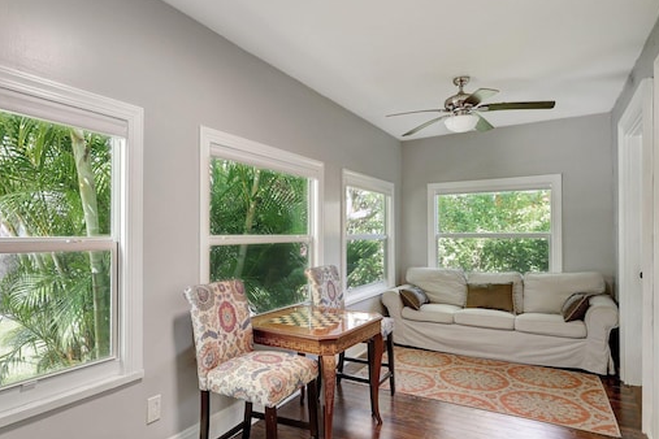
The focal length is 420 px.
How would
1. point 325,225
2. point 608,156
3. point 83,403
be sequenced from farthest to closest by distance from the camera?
point 608,156
point 325,225
point 83,403

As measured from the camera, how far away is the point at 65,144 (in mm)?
1829

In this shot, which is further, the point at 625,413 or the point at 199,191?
the point at 625,413

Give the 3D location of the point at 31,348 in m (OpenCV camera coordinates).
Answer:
(-1.27, 0.55, 1.67)

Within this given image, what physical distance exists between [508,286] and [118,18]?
14.1 feet

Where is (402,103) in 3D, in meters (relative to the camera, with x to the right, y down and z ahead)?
(0.68, -1.11, 4.06)

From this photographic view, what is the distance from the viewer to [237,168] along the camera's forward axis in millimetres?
2803

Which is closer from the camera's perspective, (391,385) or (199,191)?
(199,191)

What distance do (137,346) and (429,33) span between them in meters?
2.50

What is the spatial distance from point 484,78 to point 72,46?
2.96 metres

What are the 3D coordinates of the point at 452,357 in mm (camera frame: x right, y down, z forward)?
(1240, 1405, 4279)

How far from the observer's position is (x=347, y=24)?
2535 millimetres

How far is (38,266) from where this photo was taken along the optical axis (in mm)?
1687

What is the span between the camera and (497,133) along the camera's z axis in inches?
201

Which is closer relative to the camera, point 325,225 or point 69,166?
point 69,166

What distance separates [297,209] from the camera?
11.4ft

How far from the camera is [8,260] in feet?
5.18

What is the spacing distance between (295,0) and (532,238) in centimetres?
395

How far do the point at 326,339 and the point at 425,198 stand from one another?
3635 mm

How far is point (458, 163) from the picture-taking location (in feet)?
17.5

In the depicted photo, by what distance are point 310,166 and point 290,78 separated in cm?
72

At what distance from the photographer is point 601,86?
3.74 metres

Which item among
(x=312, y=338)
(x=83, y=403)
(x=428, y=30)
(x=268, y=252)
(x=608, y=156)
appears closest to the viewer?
(x=83, y=403)
